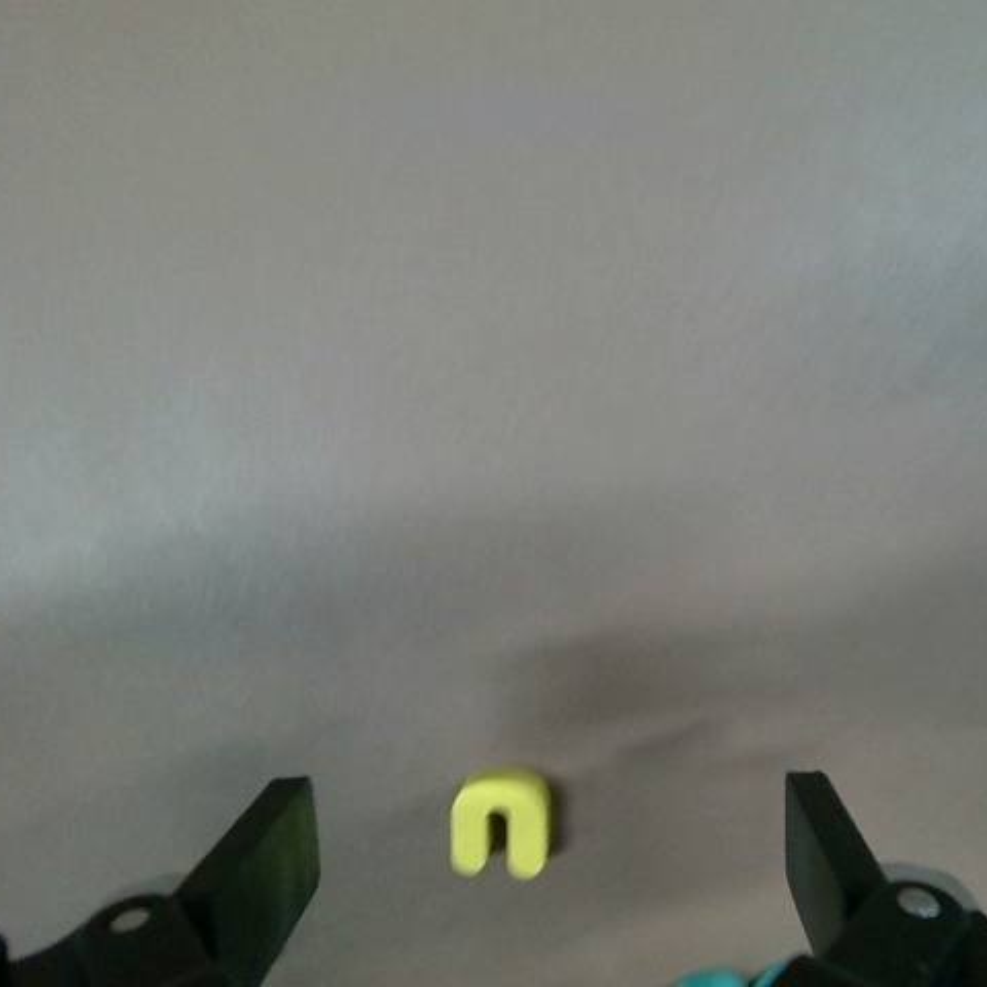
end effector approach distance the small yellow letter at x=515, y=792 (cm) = 3
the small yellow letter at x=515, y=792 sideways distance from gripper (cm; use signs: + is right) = -1
